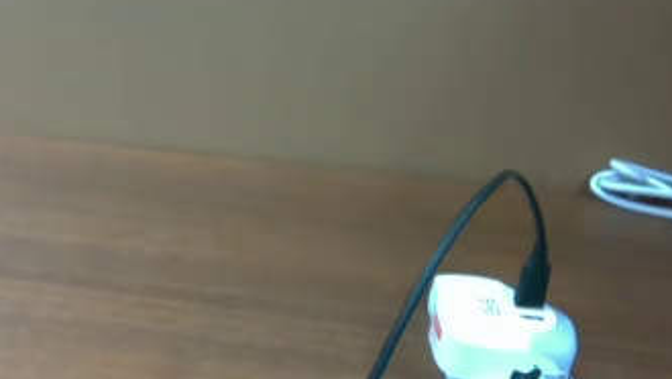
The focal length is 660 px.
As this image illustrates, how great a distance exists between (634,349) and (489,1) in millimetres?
301

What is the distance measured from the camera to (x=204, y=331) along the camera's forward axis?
0.393 metres

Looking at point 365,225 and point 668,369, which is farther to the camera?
point 365,225

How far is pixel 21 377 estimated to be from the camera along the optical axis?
332mm

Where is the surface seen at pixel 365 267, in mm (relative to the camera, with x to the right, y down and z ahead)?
(19, 56, 484)

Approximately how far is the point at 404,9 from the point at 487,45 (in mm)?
82

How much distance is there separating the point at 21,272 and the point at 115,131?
0.228 m

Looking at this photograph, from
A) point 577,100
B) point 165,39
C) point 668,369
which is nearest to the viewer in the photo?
point 668,369

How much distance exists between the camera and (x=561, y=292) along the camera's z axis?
19.70 inches

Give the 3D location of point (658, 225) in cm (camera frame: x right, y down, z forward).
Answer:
(27.8, 3.1, 62.4)

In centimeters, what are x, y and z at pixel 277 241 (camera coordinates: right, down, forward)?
(-4.5, 3.9, 50.1)

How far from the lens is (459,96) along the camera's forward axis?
0.624 m

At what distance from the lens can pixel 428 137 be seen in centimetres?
64.0

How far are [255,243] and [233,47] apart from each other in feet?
0.641

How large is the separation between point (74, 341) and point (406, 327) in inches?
8.01

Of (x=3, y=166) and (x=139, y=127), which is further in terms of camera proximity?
(x=139, y=127)

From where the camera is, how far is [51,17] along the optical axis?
560 millimetres

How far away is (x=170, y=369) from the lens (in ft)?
1.172

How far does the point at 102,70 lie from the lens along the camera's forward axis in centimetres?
58.5

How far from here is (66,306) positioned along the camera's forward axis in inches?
15.33

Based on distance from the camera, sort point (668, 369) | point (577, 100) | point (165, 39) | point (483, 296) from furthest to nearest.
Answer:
point (577, 100), point (165, 39), point (668, 369), point (483, 296)

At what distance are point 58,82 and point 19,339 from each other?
0.306 m
